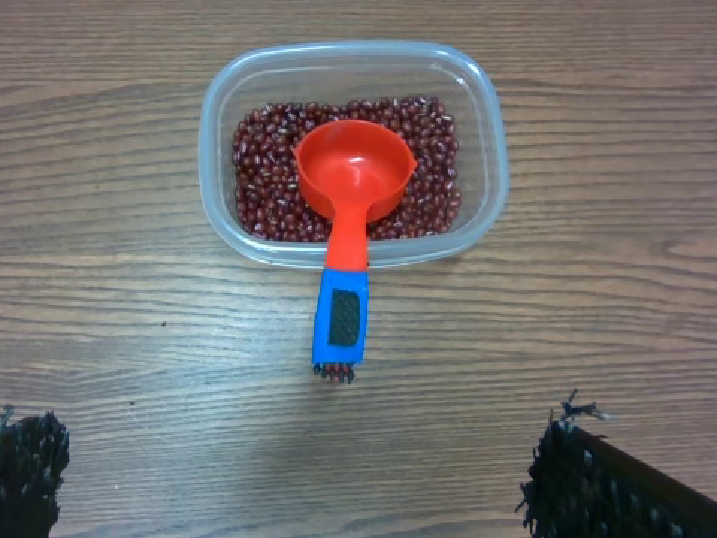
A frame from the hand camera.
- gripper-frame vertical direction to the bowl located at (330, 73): up
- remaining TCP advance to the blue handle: 120 mm
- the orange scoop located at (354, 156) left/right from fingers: right 28 mm
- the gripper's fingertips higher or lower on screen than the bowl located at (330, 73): lower
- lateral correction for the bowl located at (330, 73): right
